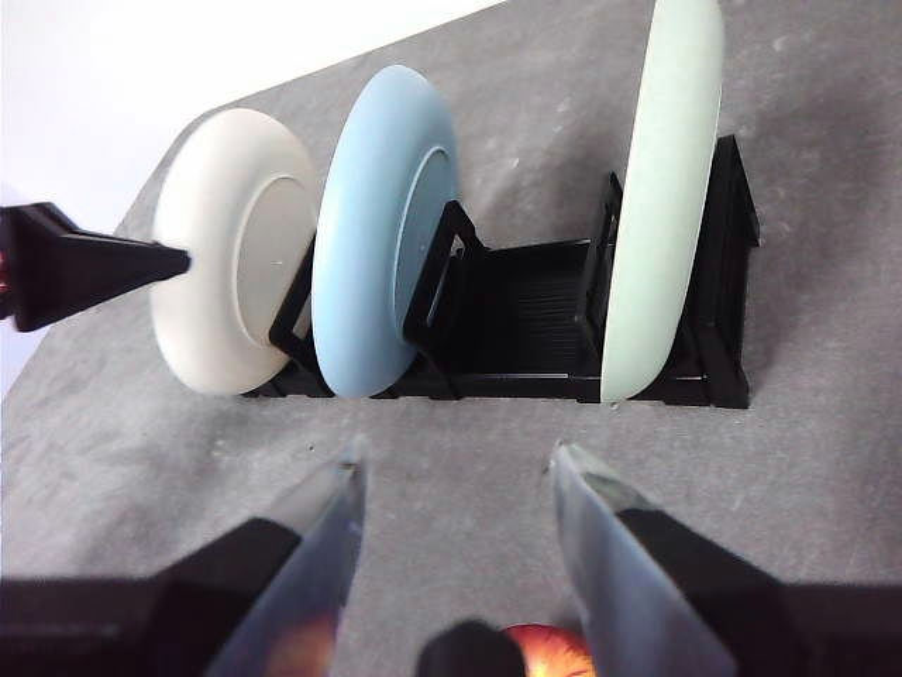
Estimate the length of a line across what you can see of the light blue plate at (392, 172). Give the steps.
True span: about 18.3 cm
Opposite edges: (337, 394), (421, 77)
Span in pixels = sqrt((421 - 337)^2 + (394 - 77)^2) = 328 px
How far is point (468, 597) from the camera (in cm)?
35.0
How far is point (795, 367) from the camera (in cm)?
33.0
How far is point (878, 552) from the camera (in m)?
0.270
